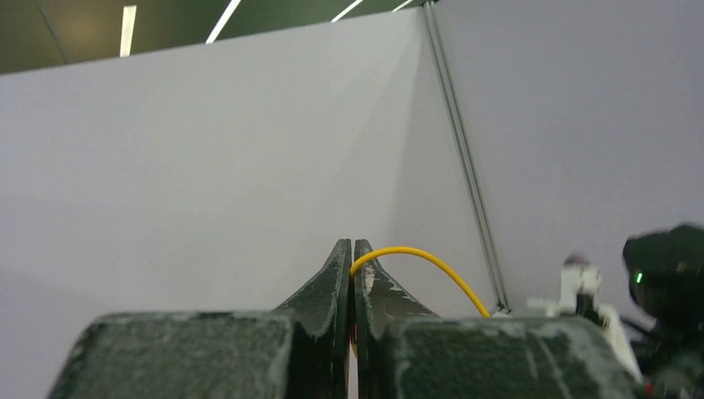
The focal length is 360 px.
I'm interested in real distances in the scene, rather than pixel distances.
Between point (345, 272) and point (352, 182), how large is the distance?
2.504ft

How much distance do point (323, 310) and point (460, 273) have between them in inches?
41.93

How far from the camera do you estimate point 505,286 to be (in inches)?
45.47

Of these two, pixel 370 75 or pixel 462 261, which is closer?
pixel 370 75

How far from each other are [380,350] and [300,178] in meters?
0.760

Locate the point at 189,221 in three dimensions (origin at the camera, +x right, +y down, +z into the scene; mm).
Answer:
(-312, 38, 663)

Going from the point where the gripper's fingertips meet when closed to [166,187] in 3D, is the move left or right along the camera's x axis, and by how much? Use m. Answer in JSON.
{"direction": "left", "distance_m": 0.342}

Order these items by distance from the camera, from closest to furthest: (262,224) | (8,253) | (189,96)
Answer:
(8,253)
(189,96)
(262,224)

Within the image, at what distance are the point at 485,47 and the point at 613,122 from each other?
35.3cm

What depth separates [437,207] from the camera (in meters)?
1.025

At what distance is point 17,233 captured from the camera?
0.530 m

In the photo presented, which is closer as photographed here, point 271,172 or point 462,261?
point 271,172

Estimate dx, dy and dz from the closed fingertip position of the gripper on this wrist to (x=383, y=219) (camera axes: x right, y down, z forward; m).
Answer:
(0.067, 0.028, 0.766)

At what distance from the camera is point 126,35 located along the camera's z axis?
2101 millimetres

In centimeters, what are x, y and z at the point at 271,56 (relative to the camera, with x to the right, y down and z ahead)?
(-18.1, -30.5, 75.4)

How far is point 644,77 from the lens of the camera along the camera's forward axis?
2.241 ft

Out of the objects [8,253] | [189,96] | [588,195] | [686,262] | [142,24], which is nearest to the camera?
[686,262]

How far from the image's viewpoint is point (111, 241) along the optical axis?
1.951 ft

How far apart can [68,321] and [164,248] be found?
0.173m

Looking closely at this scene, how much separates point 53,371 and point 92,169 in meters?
0.318

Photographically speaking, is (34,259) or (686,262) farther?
(34,259)

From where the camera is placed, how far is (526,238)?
1027mm

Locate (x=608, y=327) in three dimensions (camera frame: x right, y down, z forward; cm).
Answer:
(17.2, 8.7, 24.4)

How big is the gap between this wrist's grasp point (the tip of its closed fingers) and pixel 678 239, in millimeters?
273

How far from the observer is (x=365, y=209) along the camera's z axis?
2.910ft

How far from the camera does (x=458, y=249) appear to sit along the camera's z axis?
107.2cm

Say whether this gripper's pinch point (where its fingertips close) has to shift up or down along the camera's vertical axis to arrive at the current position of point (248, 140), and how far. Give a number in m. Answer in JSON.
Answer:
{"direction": "up", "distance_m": 0.140}
